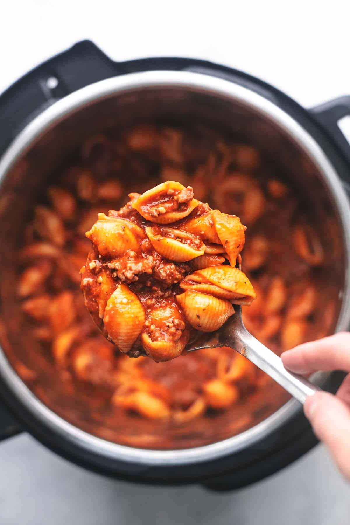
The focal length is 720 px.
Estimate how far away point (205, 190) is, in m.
0.522
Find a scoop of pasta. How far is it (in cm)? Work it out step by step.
Location: (164, 272)
Opposite edges: (112, 341), (210, 209)
Apparent size = √((210 − 112)² + (341 − 209)²) = 164 px
Physical size ≈ 8.3 cm
Distance = focal length × physical size / apparent size = 720 × 8.3 / 164 = 36.4 cm
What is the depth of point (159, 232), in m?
0.373
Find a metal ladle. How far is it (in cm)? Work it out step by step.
Location: (255, 355)
Opposite edges: (216, 330), (315, 393)
Apparent size = √((315 − 216)² + (393 − 330)²) = 117 px
Physical size ≈ 6.2 cm
Distance = focal length × physical size / apparent size = 720 × 6.2 / 117 = 38.2 cm
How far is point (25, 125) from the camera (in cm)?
44.7
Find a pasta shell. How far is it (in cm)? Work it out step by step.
Location: (221, 283)
Opposite edges: (185, 276), (255, 293)
Apparent size = √((255 − 185)² + (293 − 276)²) = 72 px
Physical size ≈ 3.6 cm
Distance = focal length × physical size / apparent size = 720 × 3.6 / 72 = 36.0 cm
